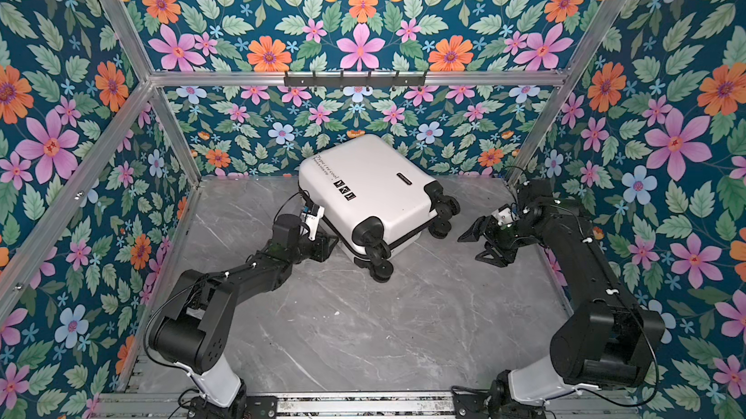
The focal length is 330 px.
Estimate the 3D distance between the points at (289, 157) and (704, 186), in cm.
103.9
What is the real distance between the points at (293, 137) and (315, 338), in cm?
64.8
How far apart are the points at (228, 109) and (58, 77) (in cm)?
43.2
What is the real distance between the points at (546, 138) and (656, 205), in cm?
42.4
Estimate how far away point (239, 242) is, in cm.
105.2
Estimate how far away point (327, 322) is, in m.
0.892
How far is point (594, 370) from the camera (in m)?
0.448
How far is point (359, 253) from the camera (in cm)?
88.3
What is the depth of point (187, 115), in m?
1.052
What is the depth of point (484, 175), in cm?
126.7
